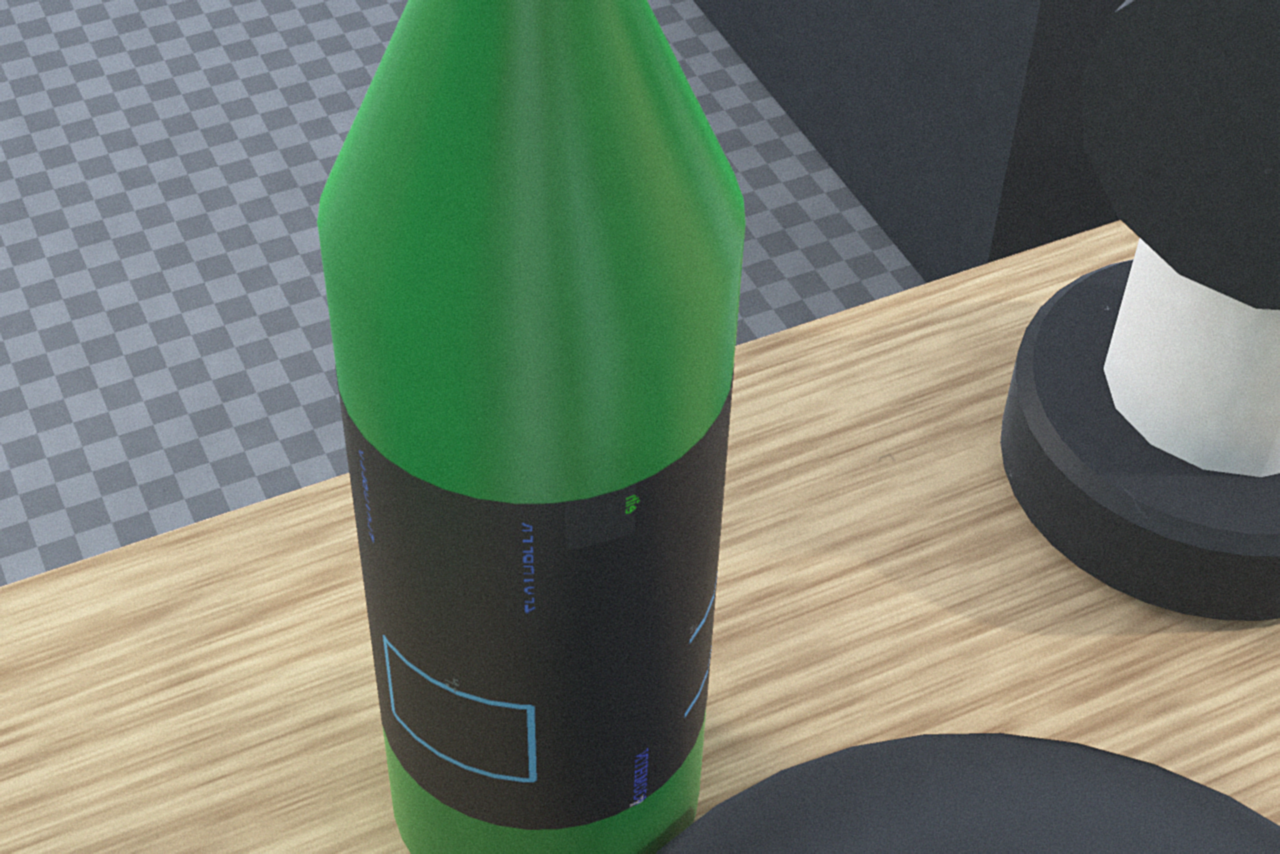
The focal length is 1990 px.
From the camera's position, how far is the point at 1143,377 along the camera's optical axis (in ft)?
1.695

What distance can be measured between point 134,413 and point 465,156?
1.170 meters

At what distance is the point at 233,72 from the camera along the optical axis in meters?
1.708

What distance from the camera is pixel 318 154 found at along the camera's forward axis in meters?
1.637

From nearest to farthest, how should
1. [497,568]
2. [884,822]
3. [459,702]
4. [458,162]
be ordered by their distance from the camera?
[458,162] < [497,568] < [459,702] < [884,822]

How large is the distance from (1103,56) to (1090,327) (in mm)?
127

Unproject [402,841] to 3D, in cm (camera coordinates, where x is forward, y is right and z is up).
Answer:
(47.8, -5.7, -10.0)

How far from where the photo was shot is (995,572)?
0.539 m

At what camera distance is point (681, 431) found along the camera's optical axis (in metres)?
0.358

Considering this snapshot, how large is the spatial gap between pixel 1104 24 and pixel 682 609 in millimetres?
1014

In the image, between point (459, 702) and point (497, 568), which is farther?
point (459, 702)

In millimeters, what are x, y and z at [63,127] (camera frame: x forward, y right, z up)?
(1653, -479, 249)

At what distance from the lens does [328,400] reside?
1449 mm

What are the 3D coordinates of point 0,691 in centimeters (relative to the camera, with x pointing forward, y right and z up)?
(50.5, -16.3, -6.7)

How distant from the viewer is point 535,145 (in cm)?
31.3

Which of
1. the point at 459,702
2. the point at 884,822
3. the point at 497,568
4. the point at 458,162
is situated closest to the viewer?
the point at 458,162

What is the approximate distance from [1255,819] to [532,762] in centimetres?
17.2

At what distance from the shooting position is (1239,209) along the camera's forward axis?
0.444 meters

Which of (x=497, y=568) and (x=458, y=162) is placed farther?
(x=497, y=568)

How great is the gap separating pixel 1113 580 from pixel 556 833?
0.583 ft

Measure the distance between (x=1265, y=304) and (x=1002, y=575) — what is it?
11.6 centimetres

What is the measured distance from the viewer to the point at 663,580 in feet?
1.268

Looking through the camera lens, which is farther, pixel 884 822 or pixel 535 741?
pixel 884 822
